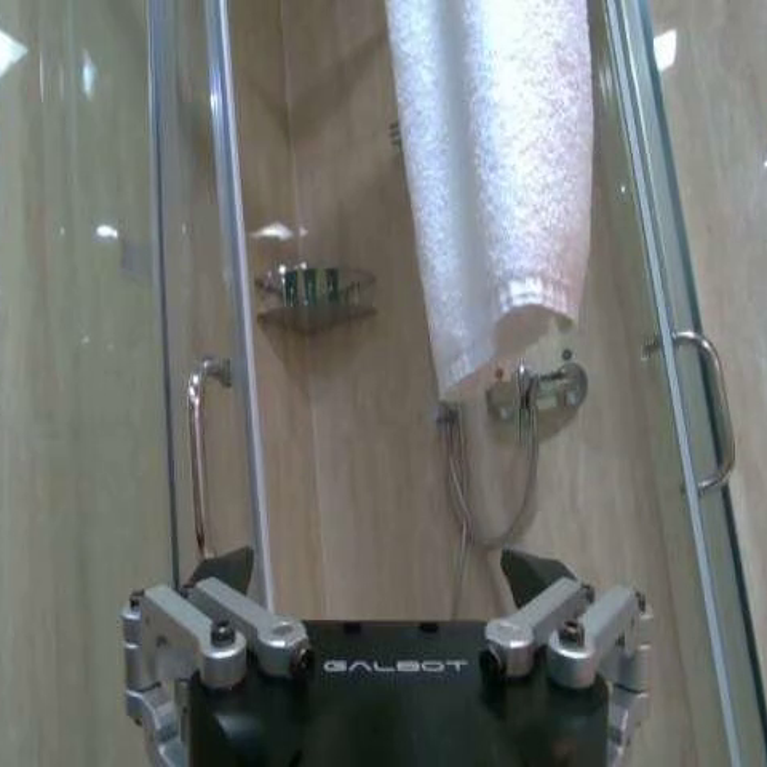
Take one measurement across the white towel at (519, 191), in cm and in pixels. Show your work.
Actual span: about 13.8 cm
Edge pixels: (412, 200), (590, 186)
Span in pixels = sqrt((590 - 412)^2 + (200 - 186)^2) = 179 px
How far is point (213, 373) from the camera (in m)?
0.487
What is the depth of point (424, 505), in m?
1.205
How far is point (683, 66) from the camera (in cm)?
101.0
